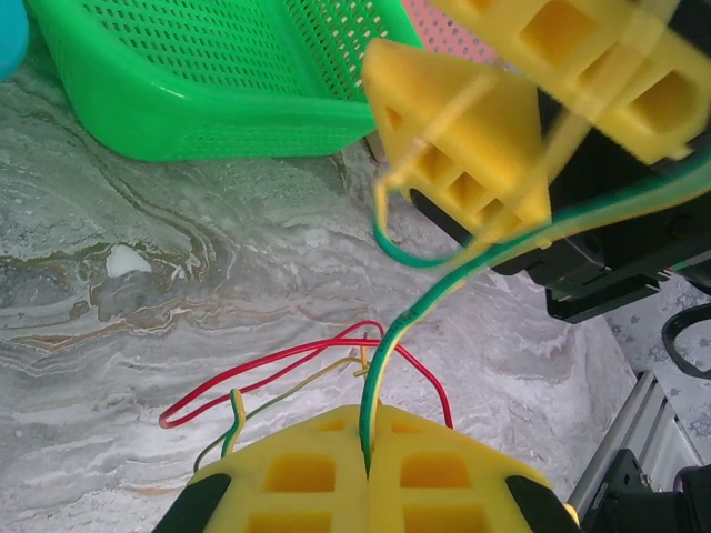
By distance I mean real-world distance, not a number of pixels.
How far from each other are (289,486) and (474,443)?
31mm

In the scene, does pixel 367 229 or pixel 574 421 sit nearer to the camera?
pixel 367 229

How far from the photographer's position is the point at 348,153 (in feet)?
1.279

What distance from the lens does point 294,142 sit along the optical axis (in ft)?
0.957

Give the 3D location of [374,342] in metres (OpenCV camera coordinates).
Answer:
(0.010, 0.054, 0.313)

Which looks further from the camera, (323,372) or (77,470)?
(323,372)

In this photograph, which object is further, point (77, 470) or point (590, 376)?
point (590, 376)

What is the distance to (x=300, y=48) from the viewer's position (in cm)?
38.6

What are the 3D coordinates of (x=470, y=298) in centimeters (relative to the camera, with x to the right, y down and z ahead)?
(10.5, 3.0, 41.9)

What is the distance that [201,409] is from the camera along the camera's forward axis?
0.729ft

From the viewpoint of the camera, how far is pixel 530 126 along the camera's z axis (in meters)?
0.119

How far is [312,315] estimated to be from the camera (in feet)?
0.956

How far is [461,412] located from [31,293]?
29.3 centimetres

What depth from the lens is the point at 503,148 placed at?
0.361ft

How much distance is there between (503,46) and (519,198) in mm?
37

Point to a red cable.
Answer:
(274, 360)

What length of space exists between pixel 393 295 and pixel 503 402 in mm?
144

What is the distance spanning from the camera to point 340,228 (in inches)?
13.51

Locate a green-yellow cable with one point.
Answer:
[443,293]
